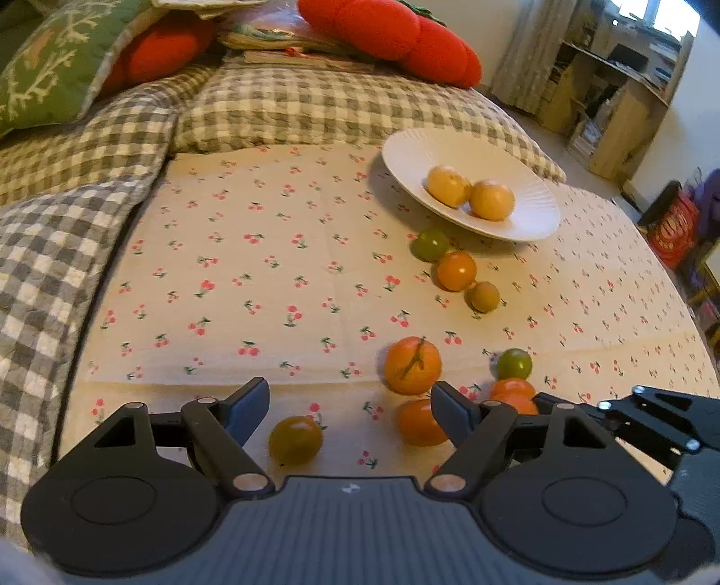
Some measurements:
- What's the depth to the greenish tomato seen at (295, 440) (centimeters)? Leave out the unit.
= 17.3
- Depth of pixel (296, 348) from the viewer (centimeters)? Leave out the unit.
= 23.0
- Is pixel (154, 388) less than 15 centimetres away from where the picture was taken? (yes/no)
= no
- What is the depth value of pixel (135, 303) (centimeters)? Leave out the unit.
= 23.0
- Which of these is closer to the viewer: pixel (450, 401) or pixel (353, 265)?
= pixel (450, 401)
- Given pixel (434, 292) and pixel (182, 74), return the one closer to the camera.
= pixel (434, 292)
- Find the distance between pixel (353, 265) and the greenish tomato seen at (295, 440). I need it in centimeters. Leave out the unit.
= 15.8
